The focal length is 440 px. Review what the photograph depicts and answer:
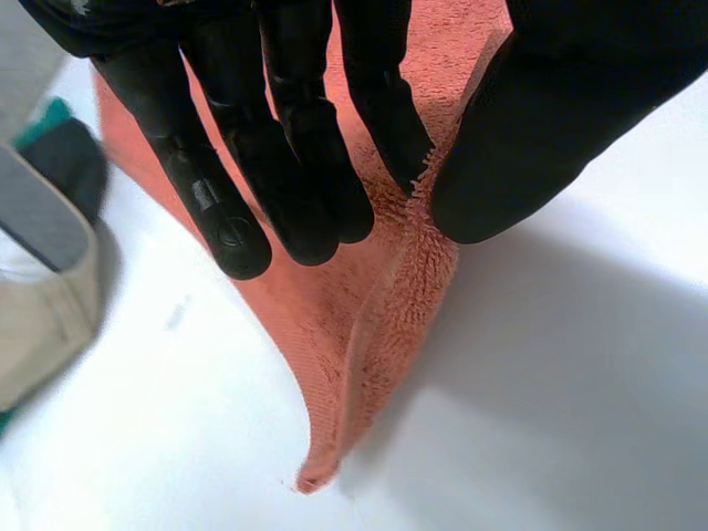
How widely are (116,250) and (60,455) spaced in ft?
0.463

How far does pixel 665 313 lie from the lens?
148mm

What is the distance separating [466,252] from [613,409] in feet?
0.253

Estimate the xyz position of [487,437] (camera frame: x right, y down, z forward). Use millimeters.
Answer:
(48, 61, 157)

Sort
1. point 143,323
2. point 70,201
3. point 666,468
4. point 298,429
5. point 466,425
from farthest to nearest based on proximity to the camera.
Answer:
point 70,201 → point 143,323 → point 298,429 → point 466,425 → point 666,468

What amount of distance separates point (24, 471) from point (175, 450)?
124 millimetres

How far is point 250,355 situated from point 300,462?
59 millimetres

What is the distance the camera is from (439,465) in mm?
161

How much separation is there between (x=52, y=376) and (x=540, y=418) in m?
0.297

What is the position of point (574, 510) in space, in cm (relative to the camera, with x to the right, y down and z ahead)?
(7.1, 7.8, 14.0)

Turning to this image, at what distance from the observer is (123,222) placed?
0.338 meters

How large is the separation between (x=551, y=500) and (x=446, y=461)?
36 millimetres

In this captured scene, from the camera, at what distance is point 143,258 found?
0.303 meters

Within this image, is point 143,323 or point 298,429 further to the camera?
point 143,323

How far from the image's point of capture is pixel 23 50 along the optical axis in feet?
1.976

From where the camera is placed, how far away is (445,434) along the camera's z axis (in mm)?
164

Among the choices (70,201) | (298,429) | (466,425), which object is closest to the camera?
(466,425)

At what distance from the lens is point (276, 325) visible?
0.718ft

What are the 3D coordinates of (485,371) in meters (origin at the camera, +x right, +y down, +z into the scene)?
(0.050, 0.039, 0.166)

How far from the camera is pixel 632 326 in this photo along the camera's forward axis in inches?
5.93

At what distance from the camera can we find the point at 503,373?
0.163 metres

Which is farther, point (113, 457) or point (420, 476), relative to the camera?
point (113, 457)

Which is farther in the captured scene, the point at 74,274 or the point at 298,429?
the point at 74,274
